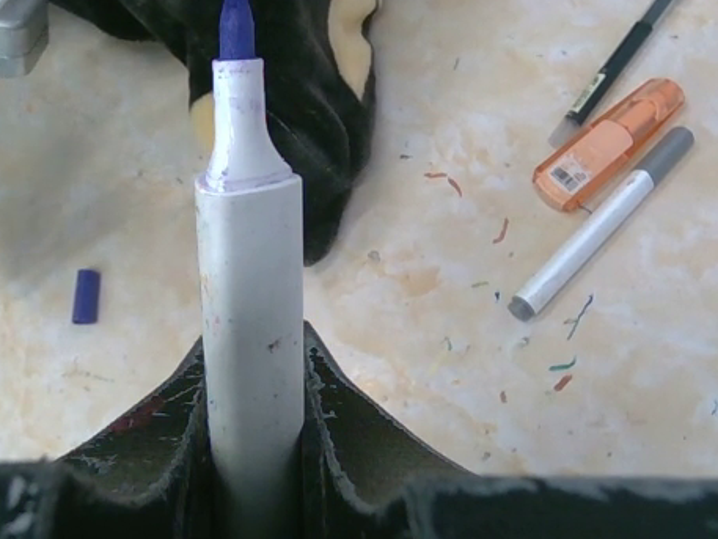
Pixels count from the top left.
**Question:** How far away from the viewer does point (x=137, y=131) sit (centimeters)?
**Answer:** around 40.0 centimeters

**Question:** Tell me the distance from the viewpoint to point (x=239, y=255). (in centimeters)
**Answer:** around 7.5 centimeters

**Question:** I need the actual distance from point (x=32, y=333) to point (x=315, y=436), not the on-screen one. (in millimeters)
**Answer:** around 337 millimeters

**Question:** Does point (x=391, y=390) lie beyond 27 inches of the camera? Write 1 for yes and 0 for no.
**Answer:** 0

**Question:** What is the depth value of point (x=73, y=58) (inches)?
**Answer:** around 16.6 inches

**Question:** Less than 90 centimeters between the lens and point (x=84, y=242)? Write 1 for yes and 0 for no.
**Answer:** 1

